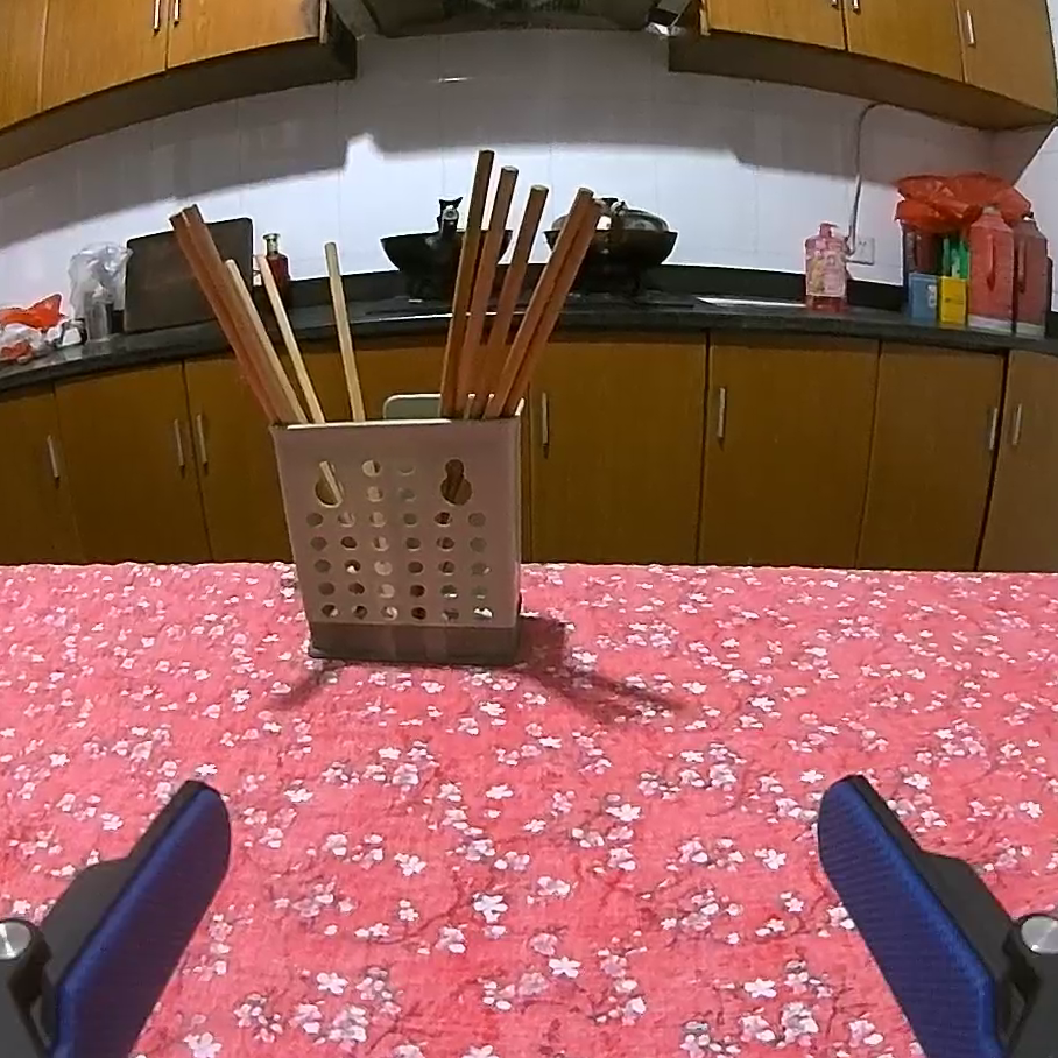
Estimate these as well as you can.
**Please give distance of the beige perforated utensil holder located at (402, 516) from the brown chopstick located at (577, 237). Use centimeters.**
17.3

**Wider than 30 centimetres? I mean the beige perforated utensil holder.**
no

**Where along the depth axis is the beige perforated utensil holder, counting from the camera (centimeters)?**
38.1

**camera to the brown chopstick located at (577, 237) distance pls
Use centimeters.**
28.6

